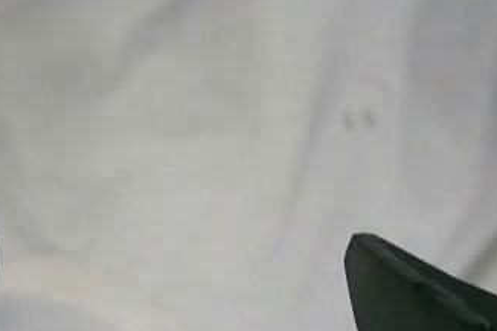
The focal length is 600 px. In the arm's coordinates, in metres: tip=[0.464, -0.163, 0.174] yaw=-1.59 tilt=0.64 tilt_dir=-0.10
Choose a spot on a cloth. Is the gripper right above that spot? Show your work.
Cloth: pixel (189, 43)
Going straight down, the gripper lands at: (160, 128)
Error right in the picture ~ 0.014 m
Error up in the picture ~ 0.042 m
Picture right, in the arm's axes = (cos(yaw), sin(yaw)) = (cos(-1.59), sin(-1.59)) = (-0.019, -1.000)
Picture up, in the arm's axes = (-sin(yaw), cos(yaw)) = (1.000, -0.019)
Move = error right * picture right + error up * picture up = 0.014 * (-0.019, -1.000) + 0.042 * (1.000, -0.019) = (0.042, -0.015) m
Goal = tip + move = (0.464, -0.163) + (0.042, -0.015) = (0.506, -0.178) m
Length of the move = sqrt(0.042**2 + (-0.015)**2) = 0.045 m
Lined up (within 0.02 m)? 0.045 >= 0.02, so no
